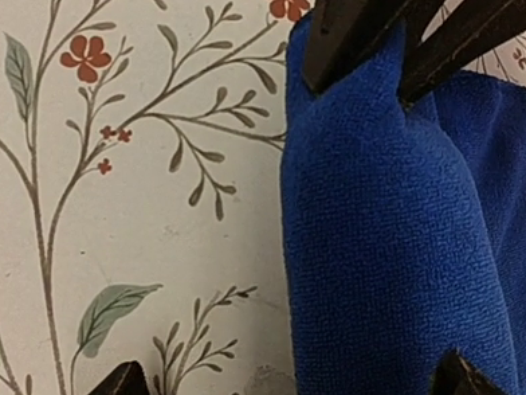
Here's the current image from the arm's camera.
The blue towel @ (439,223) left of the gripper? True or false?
false
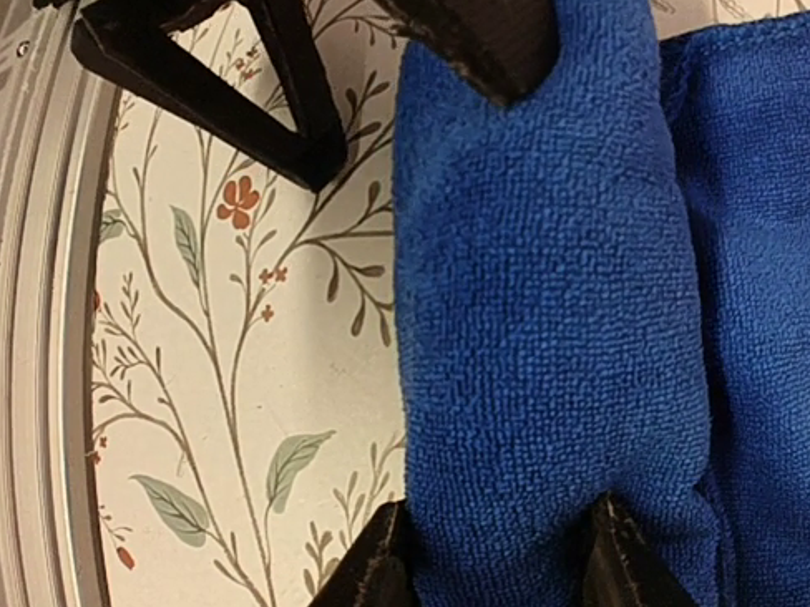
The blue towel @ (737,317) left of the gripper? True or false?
false
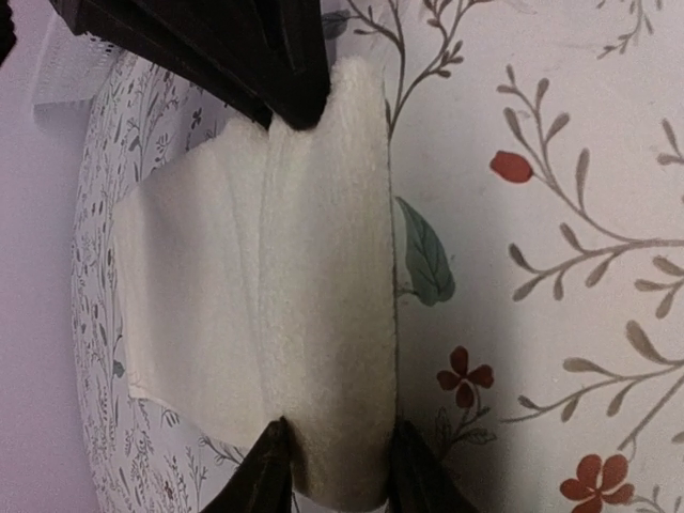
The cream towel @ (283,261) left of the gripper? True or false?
true
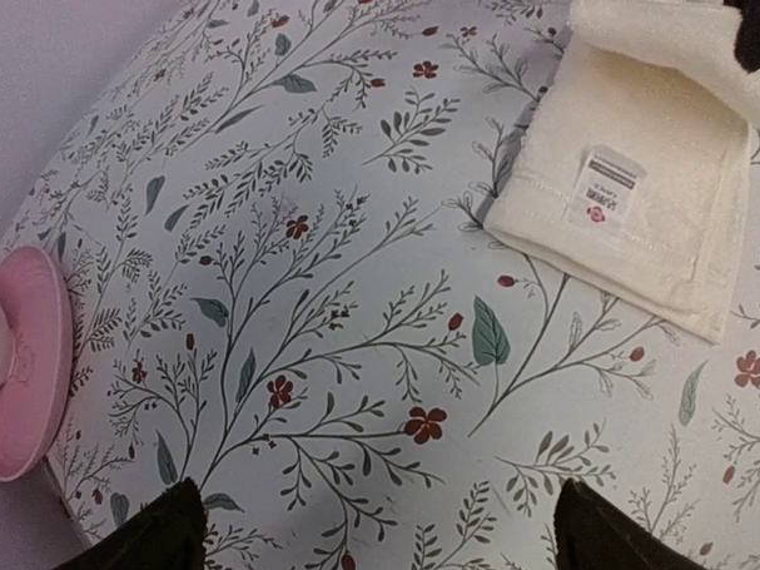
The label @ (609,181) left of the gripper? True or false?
false
